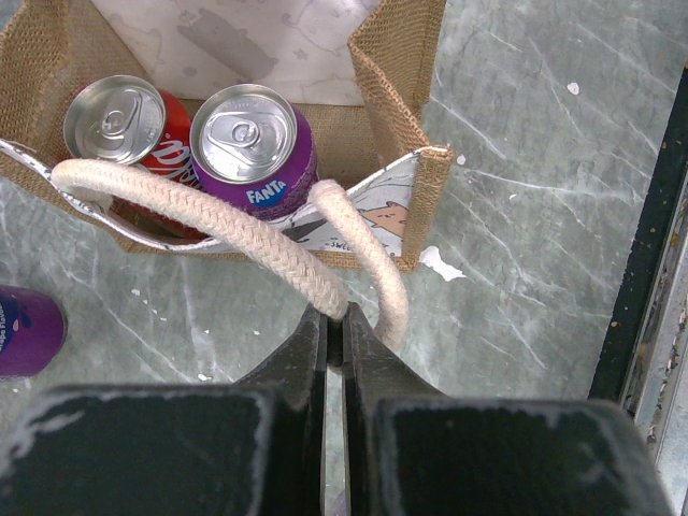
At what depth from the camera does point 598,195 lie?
306 millimetres

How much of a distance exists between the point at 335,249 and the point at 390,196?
0.330 ft

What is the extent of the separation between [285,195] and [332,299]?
0.11 metres

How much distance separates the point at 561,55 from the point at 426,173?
0.25 m

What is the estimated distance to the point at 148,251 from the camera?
0.32 meters

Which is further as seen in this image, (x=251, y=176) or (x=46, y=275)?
(x=46, y=275)

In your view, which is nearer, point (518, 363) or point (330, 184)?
point (330, 184)

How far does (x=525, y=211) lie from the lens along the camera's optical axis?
12.07 inches

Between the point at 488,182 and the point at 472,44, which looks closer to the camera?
the point at 488,182

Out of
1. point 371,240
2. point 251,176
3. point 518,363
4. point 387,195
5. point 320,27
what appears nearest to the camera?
point 371,240

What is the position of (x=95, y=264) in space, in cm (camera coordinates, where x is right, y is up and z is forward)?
(-19.0, -0.3, 32.1)

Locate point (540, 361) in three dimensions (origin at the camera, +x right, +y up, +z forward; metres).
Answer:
(0.134, -0.069, 0.285)

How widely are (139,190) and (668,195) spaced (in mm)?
367

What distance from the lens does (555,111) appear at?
0.32m

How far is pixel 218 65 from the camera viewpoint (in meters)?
0.30

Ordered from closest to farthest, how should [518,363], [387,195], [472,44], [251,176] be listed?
1. [387,195]
2. [251,176]
3. [518,363]
4. [472,44]

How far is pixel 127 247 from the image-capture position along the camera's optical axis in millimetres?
316

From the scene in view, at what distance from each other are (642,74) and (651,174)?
0.08m

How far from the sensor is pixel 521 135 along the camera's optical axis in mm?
319

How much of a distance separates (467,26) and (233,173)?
25.5 centimetres

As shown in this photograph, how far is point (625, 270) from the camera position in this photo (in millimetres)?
295

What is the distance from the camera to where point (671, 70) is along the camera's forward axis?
0.32 meters

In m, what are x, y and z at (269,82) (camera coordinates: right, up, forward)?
(-0.055, 0.134, 0.314)
